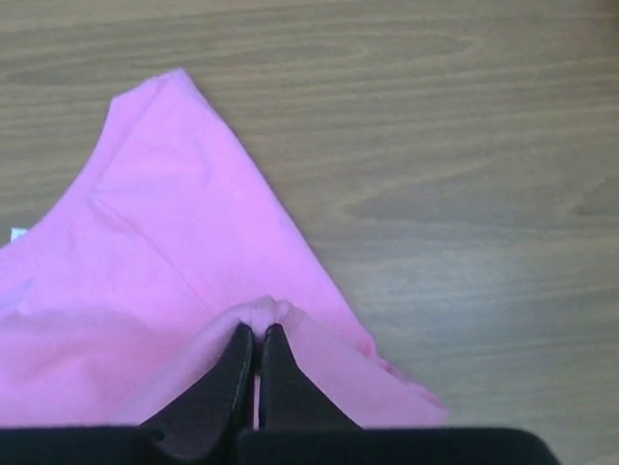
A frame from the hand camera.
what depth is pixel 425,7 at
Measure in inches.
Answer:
12.9
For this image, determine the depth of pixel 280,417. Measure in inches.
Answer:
3.2
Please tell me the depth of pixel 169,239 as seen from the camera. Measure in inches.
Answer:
11.4
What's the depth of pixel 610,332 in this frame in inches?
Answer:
11.9
